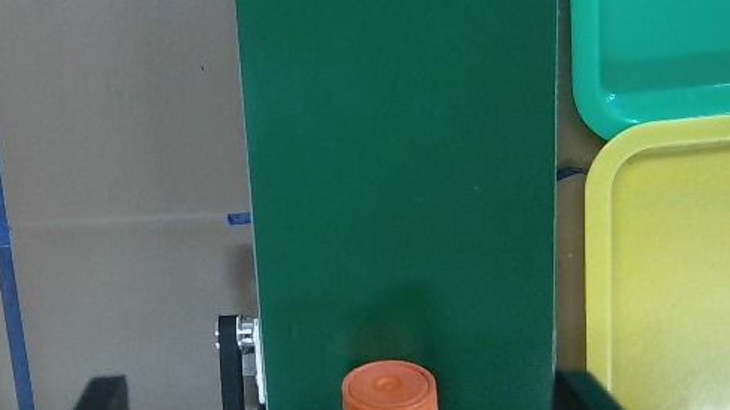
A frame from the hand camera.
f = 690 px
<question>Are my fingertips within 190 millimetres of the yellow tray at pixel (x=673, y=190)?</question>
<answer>No.</answer>
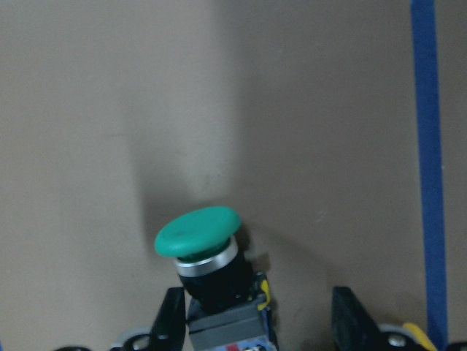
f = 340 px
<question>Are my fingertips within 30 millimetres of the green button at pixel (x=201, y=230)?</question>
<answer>No.</answer>
